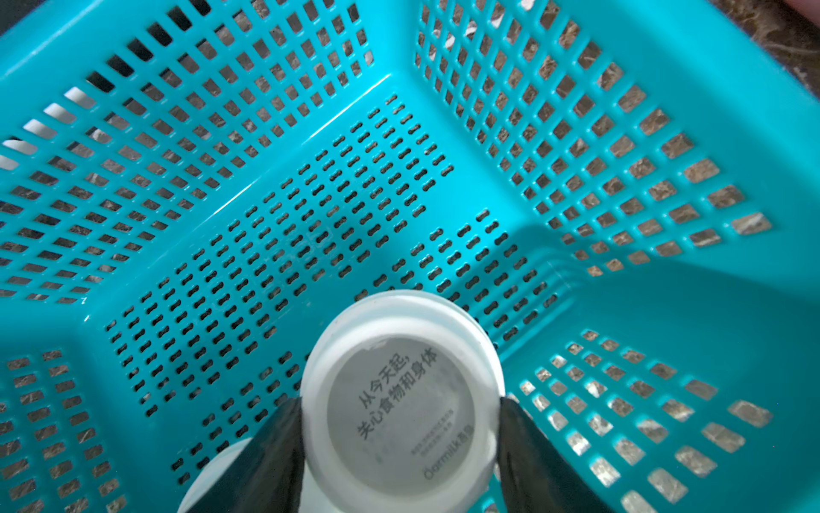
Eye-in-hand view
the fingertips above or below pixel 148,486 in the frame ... Above.
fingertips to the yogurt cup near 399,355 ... 1.6cm.
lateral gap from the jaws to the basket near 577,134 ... 7.4cm to the right.
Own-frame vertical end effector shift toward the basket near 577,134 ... Up.
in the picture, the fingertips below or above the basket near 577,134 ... Below.
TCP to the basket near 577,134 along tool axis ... 6.6cm.
